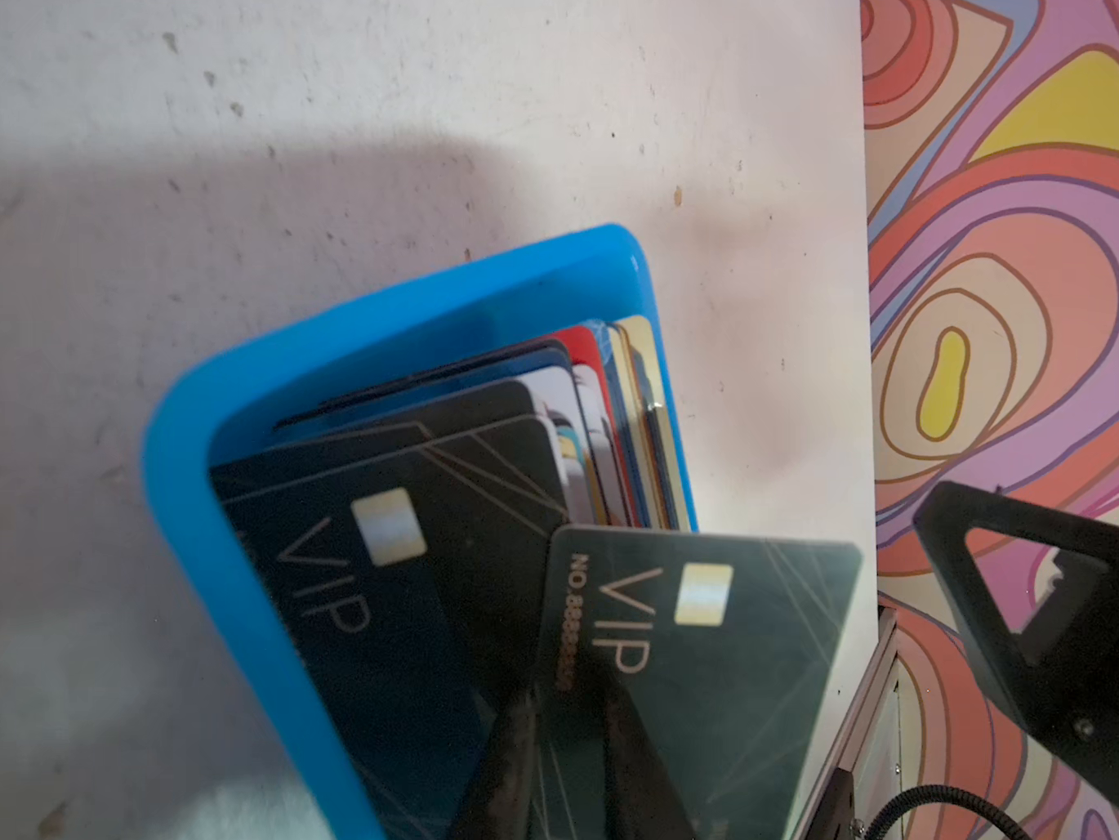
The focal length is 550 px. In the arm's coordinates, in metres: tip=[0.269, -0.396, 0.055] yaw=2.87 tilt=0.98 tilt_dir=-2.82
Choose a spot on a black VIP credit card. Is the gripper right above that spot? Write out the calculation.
Black VIP credit card: pixel (709, 618)
Where the gripper would land: (566, 728)
Offset right in the image ≈ 0.010 m
Offset up in the image ≈ 0.019 m
Image right, in the arm's axes = (cos(yaw), sin(yaw)) = (cos(2.87), sin(2.87)) = (-0.963, 0.268)
Image up, in the arm's axes = (-sin(yaw), cos(yaw)) = (-0.268, -0.963)
Move = offset right · image right + offset up · image up = 0.010 · (-0.963, 0.268) + 0.019 · (-0.268, -0.963) = (-0.015, -0.016) m
New position = tip + move = (0.269, -0.396) + (-0.015, -0.016) = (0.254, -0.412) m
Length of the move = √((-0.015)² + (-0.016)²) = 0.022 m
Lined up (within 0.02 m)? 0.022 ≥ 0.02, so no
